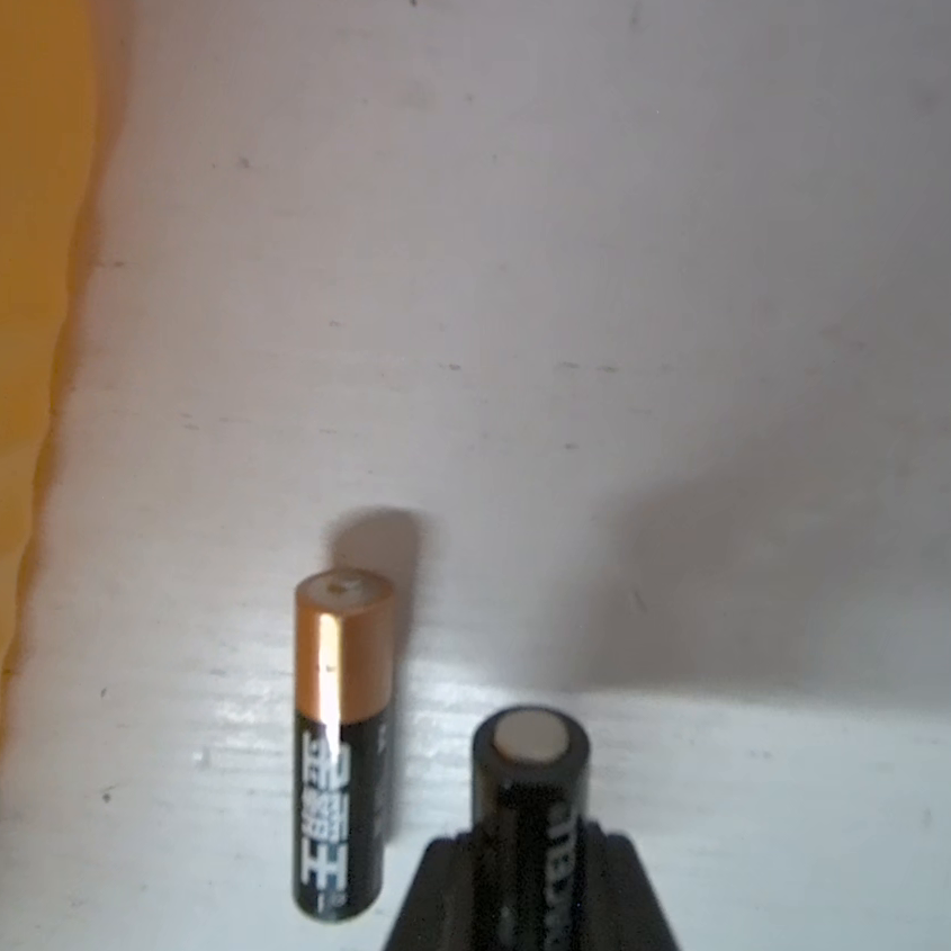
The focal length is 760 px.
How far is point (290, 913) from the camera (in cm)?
12.6
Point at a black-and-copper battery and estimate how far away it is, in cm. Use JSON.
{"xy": [348, 600], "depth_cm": 10.1}
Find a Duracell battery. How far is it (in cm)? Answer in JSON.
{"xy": [528, 745], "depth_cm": 8.4}
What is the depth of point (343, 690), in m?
0.101
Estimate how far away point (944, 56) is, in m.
0.090
